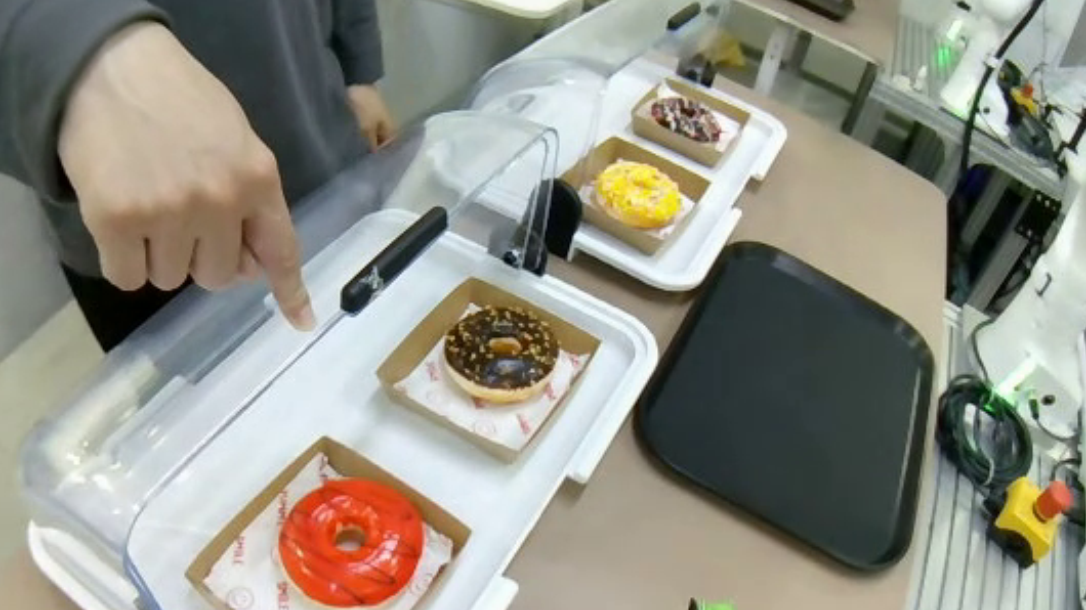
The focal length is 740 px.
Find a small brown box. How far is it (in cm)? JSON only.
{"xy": [572, 338], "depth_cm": 61.7}
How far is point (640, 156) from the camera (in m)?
0.810
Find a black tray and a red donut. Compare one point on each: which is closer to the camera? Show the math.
Black tray: at (785, 400), depth ~ 62.5 cm
Red donut: at (353, 537), depth ~ 49.3 cm
Depths: 49.3 < 62.5
Closer to the camera: red donut
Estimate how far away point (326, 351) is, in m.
0.614
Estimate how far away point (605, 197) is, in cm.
74.0
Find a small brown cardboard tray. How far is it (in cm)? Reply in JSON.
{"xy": [699, 152], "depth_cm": 83.2}
